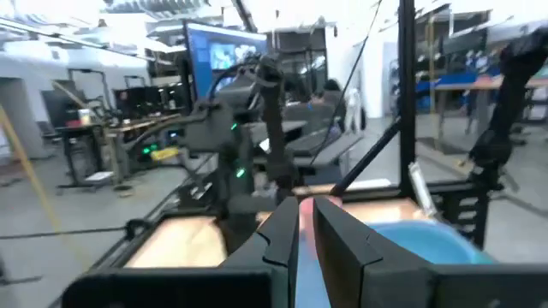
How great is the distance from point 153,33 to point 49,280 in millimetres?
4573

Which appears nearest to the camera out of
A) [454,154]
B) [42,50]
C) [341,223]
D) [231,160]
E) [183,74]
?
[341,223]

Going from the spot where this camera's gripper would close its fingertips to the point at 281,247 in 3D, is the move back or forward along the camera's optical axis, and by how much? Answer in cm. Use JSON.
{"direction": "back", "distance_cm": 4.3}

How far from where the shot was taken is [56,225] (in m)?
3.021

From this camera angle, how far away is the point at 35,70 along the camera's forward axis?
4.847 m

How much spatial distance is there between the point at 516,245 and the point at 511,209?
0.615 m

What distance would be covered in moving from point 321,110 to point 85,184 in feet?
12.684

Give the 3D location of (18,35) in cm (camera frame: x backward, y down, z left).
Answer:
(-469.5, -207.5, 439.7)

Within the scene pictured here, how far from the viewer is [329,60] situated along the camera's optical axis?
5003mm

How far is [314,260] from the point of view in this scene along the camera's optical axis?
0.572m

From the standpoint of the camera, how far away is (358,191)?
86.2cm

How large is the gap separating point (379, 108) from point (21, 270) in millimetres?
5234

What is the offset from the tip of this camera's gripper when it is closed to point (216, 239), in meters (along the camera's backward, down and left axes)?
(-0.593, 0.192, 0.162)

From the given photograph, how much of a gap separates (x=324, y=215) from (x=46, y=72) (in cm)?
653.6

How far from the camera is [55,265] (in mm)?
2286

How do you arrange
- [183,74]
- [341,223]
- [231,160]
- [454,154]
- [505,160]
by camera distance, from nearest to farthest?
[341,223]
[231,160]
[505,160]
[183,74]
[454,154]

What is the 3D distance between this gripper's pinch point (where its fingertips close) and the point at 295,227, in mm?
30

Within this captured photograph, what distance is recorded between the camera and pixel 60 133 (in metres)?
3.938

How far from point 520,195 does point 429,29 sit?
140.11 inches

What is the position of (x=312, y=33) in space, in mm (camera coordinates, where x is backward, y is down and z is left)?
(-4889, -2182, -638)

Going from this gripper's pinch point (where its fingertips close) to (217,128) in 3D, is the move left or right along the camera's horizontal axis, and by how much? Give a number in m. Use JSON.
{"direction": "left", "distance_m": 0.086}

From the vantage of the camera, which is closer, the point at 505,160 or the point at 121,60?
the point at 505,160

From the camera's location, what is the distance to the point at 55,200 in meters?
3.834

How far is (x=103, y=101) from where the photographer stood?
4.639 m

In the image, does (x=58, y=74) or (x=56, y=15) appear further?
(x=58, y=74)

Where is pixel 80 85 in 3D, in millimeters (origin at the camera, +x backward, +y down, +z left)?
(-4760, -1248, 3386)

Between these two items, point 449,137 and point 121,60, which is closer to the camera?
point 449,137
